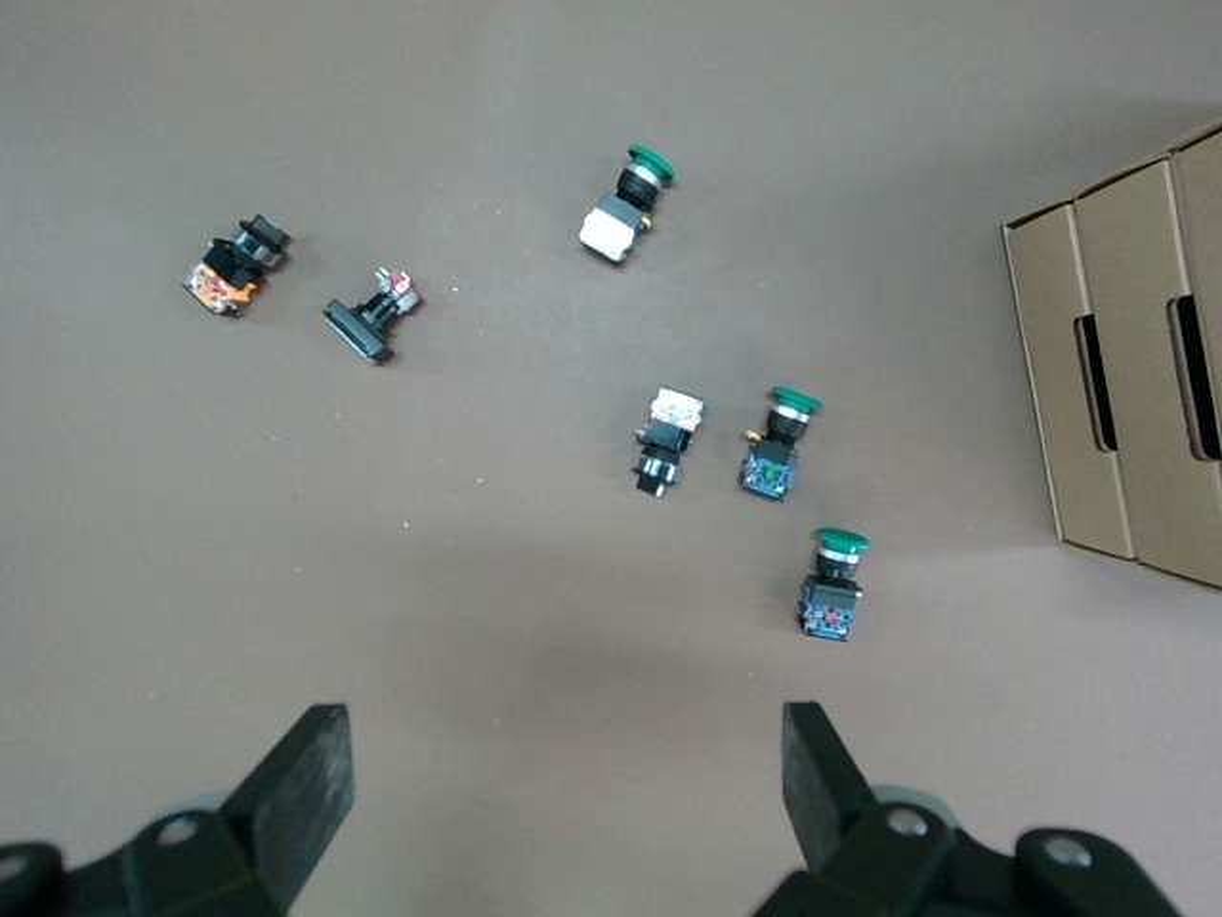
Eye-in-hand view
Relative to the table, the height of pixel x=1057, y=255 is 5.9 cm.
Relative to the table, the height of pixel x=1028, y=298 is 1.7 cm.
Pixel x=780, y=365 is 0.0 cm above the table.
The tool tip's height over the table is 40.2 cm.
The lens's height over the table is 56.0 cm.
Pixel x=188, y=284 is 2.7 cm above the table.
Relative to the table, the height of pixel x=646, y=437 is 1.7 cm.
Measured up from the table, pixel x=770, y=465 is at 2.6 cm.
